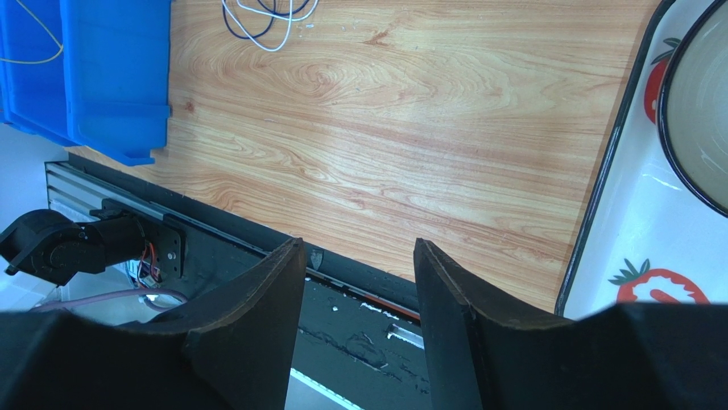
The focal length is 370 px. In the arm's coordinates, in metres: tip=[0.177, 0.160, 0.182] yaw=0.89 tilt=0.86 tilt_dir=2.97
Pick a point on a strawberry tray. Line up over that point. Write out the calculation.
Strawberry tray: pixel (650, 255)
Spot straight below the gripper: (464, 195)
Offset right in the picture ≈ 0.123 m
Offset up in the picture ≈ -0.031 m
Picture right, in the arm's axes = (cos(yaw), sin(yaw)) = (cos(0.89), sin(0.89)) = (0.629, 0.777)
Picture up, in the arm's axes = (-sin(yaw), cos(yaw)) = (-0.777, 0.629)
Move = offset right × picture right + offset up × picture up = 0.123 × (0.629, 0.777) + (-0.031) × (-0.777, 0.629) = (0.101, 0.076) m
Goal = tip + move = (0.177, 0.160) + (0.101, 0.076) = (0.278, 0.236) m
Length of the move = √(0.101² + 0.076²) = 0.126 m
Lined up already (within 0.02 m)? 0.126 ≥ 0.02, so no
